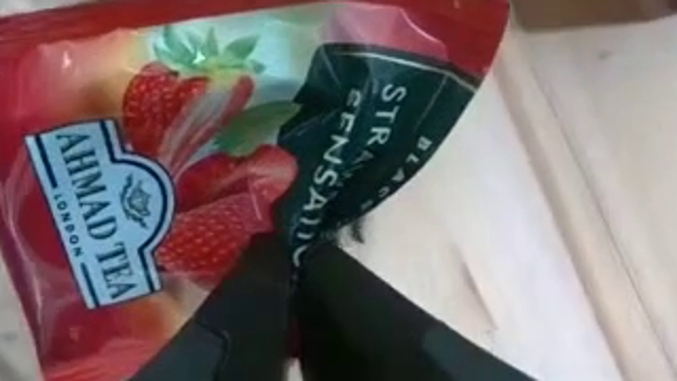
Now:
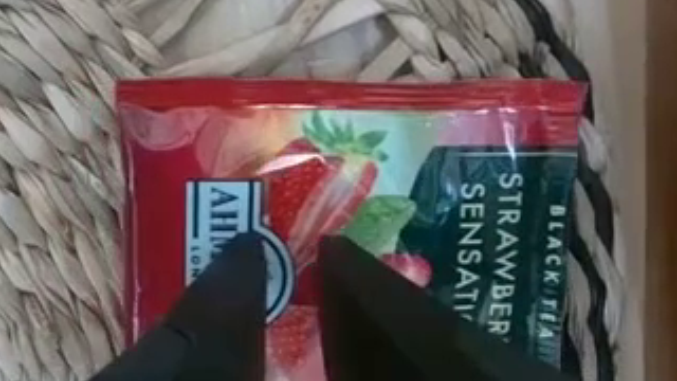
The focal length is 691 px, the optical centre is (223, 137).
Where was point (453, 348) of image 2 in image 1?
on the gripper
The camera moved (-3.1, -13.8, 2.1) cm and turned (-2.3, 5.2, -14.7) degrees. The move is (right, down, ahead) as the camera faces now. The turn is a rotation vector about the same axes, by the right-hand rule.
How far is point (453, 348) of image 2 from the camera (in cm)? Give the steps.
In image 1: it moves with the camera, so can't triangulate
Depth ≈ 6.8 cm
